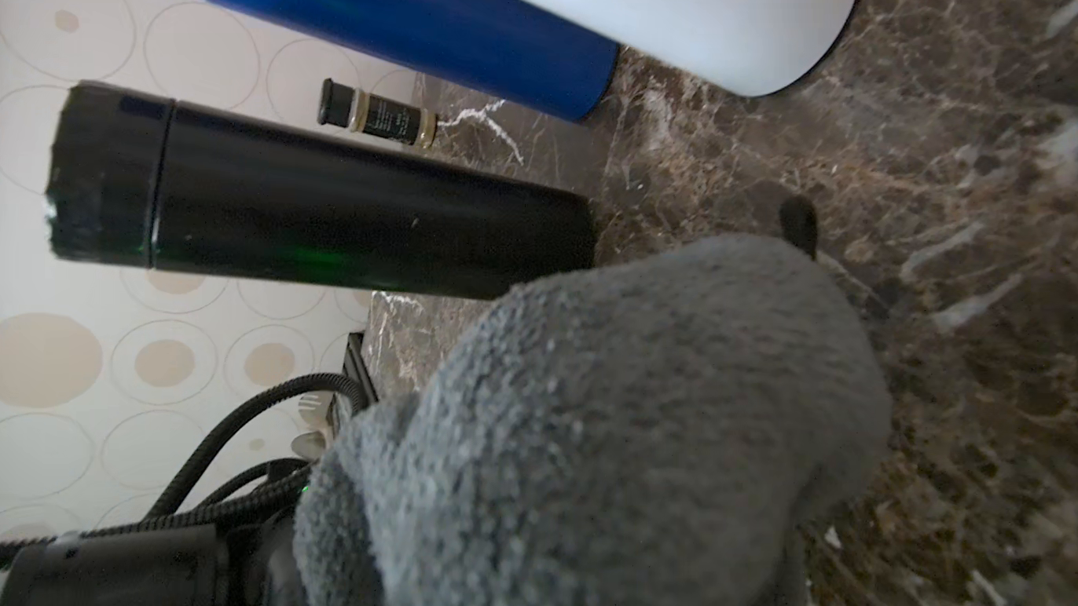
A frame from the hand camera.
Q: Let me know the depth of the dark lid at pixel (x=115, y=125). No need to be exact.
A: Estimated at 18 cm.
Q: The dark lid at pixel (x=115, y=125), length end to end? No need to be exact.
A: About 6 cm.
